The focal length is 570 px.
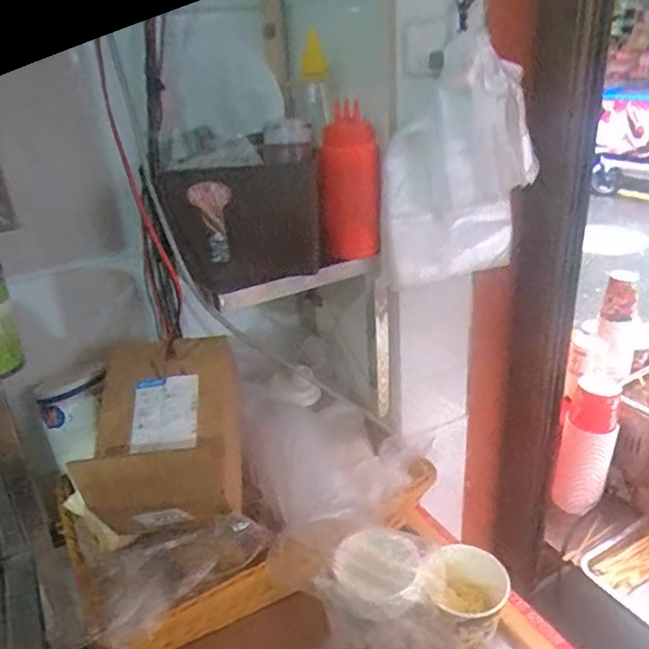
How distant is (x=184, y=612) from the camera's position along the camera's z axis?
59.0cm

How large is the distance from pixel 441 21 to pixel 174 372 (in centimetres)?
51.3

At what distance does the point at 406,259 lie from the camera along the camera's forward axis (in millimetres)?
704

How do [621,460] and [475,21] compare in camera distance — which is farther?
[621,460]

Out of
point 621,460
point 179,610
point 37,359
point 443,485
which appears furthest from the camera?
point 621,460

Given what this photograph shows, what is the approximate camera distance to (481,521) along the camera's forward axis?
0.97 m

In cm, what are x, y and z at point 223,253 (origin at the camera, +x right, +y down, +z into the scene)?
(-12.0, -8.5, 68.4)

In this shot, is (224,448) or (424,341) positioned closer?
(224,448)

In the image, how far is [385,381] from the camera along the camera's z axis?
79.0cm

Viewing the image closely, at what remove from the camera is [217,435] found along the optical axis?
63.9cm

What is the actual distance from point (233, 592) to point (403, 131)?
0.54 m

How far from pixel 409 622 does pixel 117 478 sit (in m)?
0.32

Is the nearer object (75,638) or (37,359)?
(75,638)

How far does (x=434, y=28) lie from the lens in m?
0.64

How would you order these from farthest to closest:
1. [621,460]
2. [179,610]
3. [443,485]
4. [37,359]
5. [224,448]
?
[621,460] > [443,485] > [37,359] > [224,448] > [179,610]

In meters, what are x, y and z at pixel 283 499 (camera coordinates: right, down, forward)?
(-0.049, 0.210, 0.689)

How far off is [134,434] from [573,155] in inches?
25.37

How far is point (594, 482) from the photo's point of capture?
126.3cm

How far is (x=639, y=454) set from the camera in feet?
4.07

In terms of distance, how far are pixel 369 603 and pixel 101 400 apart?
439 millimetres

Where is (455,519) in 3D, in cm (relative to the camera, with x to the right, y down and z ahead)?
(21.0, 31.2, 92.0)

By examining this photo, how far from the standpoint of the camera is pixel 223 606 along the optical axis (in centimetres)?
62.5

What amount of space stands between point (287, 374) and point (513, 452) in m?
0.40
